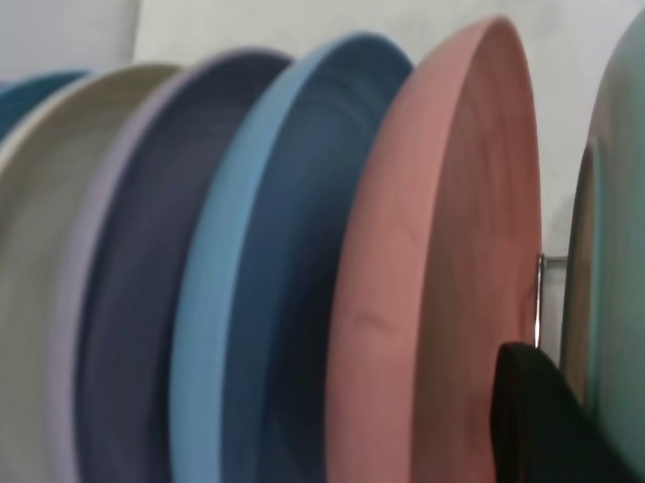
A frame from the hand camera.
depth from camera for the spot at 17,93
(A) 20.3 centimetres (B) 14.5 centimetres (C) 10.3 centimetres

(A)

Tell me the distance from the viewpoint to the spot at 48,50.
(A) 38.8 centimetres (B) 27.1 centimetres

(A)

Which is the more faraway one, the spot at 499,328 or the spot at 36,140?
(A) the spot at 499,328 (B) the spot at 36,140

(A)

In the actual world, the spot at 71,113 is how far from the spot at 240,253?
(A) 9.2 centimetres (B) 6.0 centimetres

(A)

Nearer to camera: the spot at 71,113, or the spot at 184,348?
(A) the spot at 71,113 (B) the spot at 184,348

(B)

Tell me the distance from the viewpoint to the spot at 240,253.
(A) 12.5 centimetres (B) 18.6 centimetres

(A)

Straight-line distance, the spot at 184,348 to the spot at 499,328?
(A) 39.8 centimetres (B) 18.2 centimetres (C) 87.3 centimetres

(B)

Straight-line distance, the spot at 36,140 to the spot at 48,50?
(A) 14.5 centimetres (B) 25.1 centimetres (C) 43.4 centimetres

(B)

